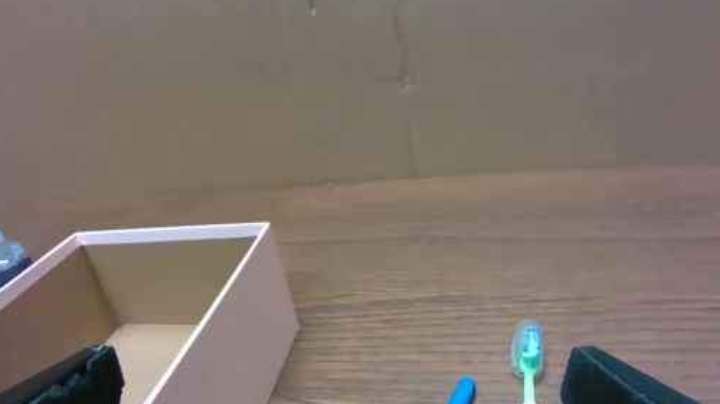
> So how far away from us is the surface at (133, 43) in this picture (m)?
0.628 m
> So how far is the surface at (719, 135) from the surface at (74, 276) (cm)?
67.5 cm
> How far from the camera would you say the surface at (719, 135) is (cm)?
53.8 cm
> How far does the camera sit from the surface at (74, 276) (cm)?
38.1 cm
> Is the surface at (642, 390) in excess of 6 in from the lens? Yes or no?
no
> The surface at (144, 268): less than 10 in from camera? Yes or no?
no
